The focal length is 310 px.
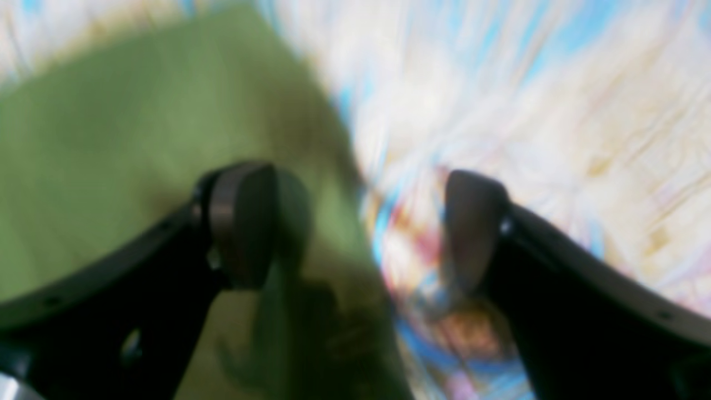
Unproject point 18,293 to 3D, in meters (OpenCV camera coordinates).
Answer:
(-0.158, 0.043, 0.140)

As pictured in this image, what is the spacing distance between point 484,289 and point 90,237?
0.546ft

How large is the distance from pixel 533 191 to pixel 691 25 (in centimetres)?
9.2

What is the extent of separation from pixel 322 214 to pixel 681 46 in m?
0.16

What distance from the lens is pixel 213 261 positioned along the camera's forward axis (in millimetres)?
84

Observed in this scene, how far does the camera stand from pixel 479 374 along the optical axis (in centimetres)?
11.8

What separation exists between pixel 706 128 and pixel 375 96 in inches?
5.08

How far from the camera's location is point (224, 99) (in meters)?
0.14

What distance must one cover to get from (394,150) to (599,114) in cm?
8.2

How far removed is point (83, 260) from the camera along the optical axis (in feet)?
0.45

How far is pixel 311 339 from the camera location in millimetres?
126

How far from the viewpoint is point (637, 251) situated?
0.11m

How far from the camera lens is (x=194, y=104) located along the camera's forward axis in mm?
138

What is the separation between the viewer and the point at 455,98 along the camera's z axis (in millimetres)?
125

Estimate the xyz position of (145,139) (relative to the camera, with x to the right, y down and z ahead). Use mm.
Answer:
(-96, -28, 139)

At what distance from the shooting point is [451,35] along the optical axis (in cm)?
12.7

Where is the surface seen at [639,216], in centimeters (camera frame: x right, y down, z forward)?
(10.9, 0.6, 11.5)

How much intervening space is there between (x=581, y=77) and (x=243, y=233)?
14.0cm
